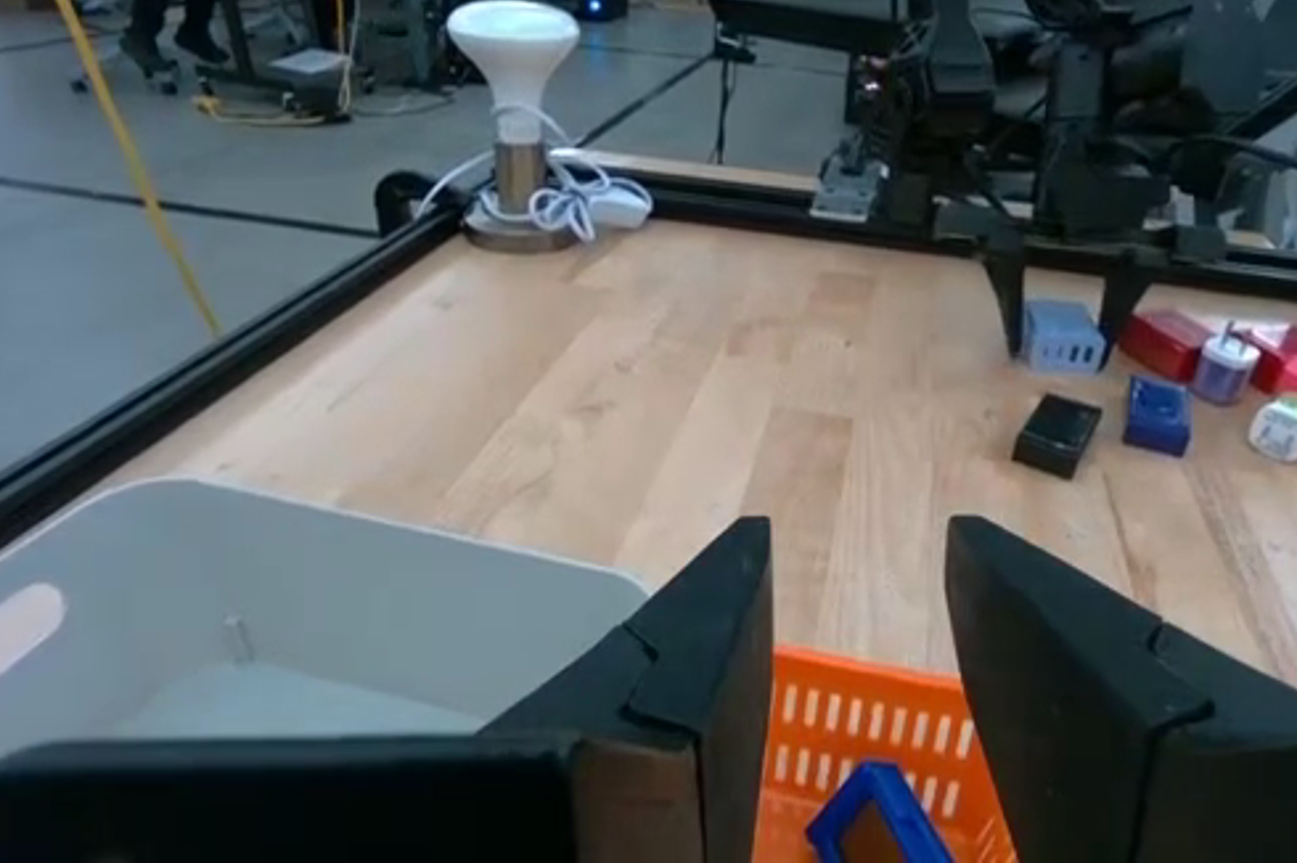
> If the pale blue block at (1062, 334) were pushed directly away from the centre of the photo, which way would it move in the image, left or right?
right
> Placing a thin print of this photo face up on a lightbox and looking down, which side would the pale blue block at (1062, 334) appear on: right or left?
right
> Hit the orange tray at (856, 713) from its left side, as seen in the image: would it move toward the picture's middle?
no
